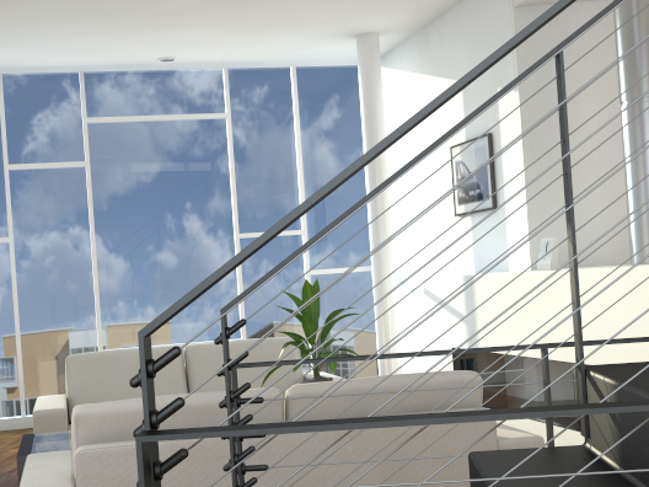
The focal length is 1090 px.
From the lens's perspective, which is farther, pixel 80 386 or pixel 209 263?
pixel 209 263

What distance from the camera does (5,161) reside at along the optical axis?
735 centimetres

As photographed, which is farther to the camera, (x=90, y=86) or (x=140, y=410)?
(x=90, y=86)

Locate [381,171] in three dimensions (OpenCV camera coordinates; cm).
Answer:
(36, -45, 694)

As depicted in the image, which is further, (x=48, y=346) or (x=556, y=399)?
(x=48, y=346)

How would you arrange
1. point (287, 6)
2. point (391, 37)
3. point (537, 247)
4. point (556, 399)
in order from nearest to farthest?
point (556, 399), point (537, 247), point (287, 6), point (391, 37)

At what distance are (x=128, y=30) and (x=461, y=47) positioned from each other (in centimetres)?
194

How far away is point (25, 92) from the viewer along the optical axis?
24.4 feet

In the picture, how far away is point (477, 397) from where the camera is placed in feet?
11.2

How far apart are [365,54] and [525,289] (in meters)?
2.50

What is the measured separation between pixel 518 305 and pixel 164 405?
2342 millimetres

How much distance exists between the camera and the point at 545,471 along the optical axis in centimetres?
203

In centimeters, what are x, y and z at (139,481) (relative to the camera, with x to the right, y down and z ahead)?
(-23, 30, 134)

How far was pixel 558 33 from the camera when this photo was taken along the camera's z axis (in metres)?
5.67

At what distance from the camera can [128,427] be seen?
3169mm

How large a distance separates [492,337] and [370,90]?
86.1 inches

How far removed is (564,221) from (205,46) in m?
2.66

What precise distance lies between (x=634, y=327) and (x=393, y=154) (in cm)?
372

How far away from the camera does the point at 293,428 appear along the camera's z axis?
1334mm

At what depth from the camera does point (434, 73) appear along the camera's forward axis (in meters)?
6.80

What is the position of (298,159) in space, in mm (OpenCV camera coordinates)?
(-192, -605, 7872)

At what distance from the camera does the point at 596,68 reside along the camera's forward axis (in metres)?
5.65

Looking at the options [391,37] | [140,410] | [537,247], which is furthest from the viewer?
[391,37]
